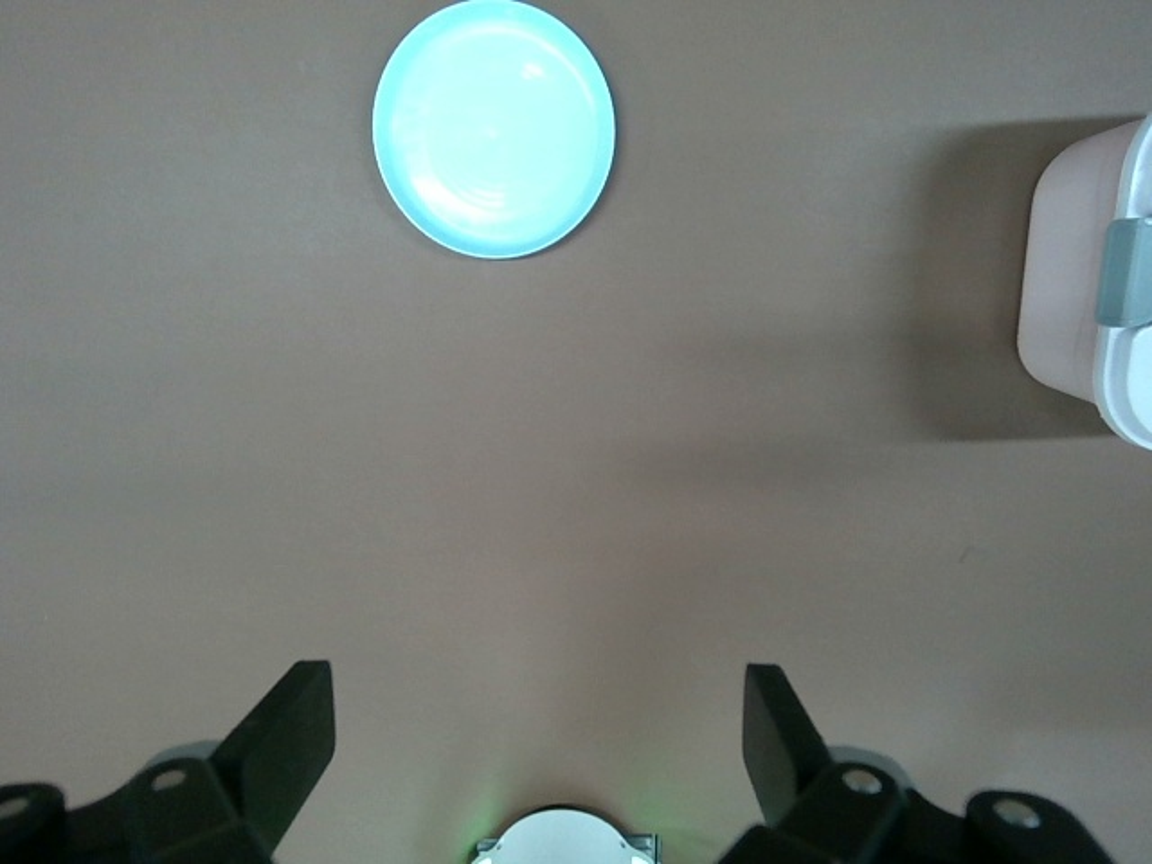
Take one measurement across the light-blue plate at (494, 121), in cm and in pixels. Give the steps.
True size: about 18.6 cm
Opposite edges: (373, 129), (614, 129)
Size in pixels = 614 - 373 = 241 px
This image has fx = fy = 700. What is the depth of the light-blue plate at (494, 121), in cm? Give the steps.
Depth = focal length * true size / size in pixels = 700 * 18.6 / 241 = 54.0 cm
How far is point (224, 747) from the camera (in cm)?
11.7
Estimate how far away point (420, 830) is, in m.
0.714
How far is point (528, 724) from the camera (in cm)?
68.1
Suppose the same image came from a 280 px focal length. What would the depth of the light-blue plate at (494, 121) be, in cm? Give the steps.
Depth = focal length * true size / size in pixels = 280 * 18.6 / 241 = 21.6 cm
